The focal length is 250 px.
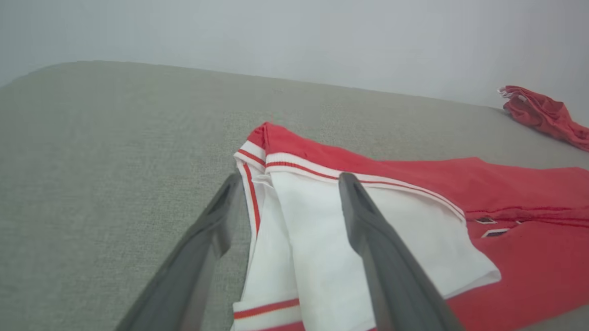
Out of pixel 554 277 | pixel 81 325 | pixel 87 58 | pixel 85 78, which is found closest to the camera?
pixel 81 325

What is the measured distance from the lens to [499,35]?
63.1cm

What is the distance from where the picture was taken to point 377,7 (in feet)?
1.84

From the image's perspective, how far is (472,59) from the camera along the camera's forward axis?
26.05 inches

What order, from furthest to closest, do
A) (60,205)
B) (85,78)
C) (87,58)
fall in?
(87,58) > (85,78) > (60,205)

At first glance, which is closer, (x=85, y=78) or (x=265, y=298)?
(x=265, y=298)

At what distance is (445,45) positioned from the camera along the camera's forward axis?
2.076 feet

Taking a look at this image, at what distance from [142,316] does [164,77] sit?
37.7 centimetres

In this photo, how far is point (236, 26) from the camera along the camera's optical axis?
0.54 metres

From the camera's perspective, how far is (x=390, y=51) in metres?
0.62

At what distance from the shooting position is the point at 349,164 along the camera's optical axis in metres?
0.23

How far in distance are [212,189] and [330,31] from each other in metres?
0.52

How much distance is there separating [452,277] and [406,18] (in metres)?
0.61

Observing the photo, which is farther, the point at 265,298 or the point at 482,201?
the point at 482,201

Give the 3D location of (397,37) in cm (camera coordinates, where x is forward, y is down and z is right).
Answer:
(60.5, -31.1, 25.0)

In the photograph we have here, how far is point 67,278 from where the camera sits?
0.458 feet

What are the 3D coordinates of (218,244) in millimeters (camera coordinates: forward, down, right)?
(81, 27, -26)

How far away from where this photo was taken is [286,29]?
22.12 inches

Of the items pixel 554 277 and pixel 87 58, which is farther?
pixel 87 58

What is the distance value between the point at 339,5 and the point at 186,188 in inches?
21.36

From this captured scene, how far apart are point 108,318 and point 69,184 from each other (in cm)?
11.6

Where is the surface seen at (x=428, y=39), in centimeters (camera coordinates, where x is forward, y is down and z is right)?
(61.8, -31.3, 33.2)

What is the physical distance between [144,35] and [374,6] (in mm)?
511
